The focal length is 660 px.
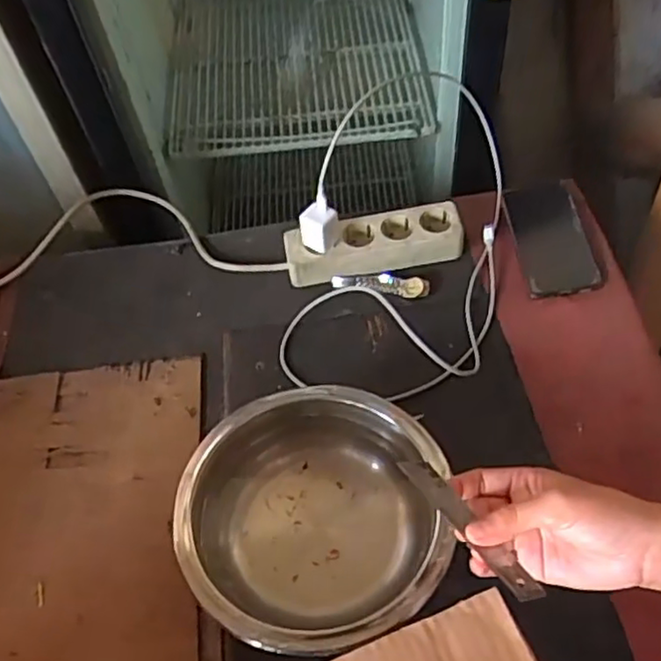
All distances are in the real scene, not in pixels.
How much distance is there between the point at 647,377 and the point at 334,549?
0.347m

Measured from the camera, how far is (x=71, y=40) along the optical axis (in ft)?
2.394

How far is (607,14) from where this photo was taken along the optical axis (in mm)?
1317

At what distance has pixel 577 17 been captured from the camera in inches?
50.57

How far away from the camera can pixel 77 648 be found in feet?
1.751

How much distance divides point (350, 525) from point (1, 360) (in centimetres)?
45.8

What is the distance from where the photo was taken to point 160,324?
30.31 inches

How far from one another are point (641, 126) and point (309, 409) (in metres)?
0.946

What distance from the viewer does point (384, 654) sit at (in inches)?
15.11

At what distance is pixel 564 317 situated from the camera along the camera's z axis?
2.353ft

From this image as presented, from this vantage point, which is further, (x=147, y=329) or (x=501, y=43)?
(x=501, y=43)

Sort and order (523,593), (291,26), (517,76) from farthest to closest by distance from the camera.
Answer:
(517,76)
(291,26)
(523,593)

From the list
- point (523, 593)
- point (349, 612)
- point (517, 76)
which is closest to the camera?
point (523, 593)

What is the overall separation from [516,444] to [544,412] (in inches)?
1.94

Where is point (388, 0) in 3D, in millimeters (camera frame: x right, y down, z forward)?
(98, -557, 1193)

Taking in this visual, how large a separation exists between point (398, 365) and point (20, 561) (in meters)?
0.410

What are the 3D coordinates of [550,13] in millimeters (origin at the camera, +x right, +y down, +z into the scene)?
(380, -541, 1209)

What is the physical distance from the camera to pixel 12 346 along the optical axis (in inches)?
29.87

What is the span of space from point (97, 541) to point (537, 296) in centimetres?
51.8

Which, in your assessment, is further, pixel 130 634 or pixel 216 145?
pixel 216 145

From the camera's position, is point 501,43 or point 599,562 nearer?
point 599,562

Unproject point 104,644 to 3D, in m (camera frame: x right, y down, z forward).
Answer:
(-0.192, 0.268, 0.535)

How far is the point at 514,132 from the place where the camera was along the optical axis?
1.318 metres
